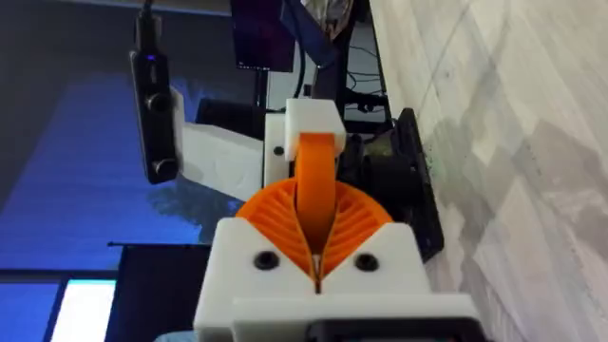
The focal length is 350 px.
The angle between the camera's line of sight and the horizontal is 7°.
